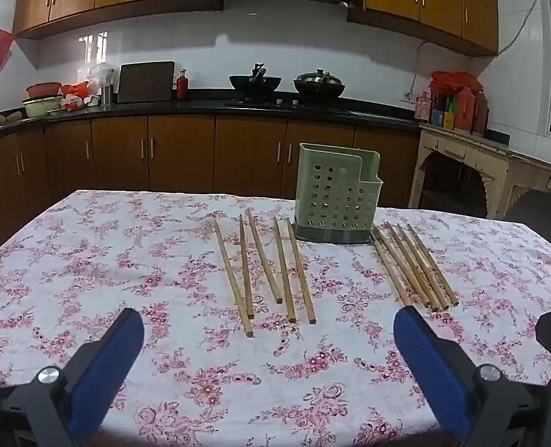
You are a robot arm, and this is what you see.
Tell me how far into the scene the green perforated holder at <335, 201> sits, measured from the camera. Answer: Approx. 45.4 centimeters
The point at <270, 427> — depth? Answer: Approx. 19.0 centimeters
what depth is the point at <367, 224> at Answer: Approx. 47.9 centimeters
